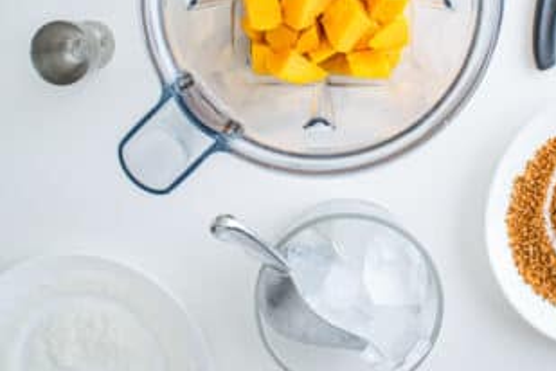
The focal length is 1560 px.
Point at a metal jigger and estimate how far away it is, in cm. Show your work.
Position in the image: (71, 51)
Opposite edges: (33, 60), (114, 40)
Size in the image = sqrt((114 - 33)**2 + (60 - 40)**2) = 83 px
Physical size ~ 5.3 cm
Distance = focal length * physical size / size in the image = 1560 * 5.3 / 83 = 99.6 cm
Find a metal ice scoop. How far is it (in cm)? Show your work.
Position in the image: (283, 292)
Opposite edges: (218, 217), (355, 350)
Size in the image = sqrt((355 - 218)**2 + (350 - 217)**2) = 191 px
Physical size ~ 12.4 cm
Distance = focal length * physical size / size in the image = 1560 * 12.4 / 191 = 101.3 cm
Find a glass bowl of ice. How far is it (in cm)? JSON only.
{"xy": [351, 299], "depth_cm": 101.5}
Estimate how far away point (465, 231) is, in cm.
103.8
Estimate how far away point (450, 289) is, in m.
1.040
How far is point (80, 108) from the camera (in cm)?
103.4
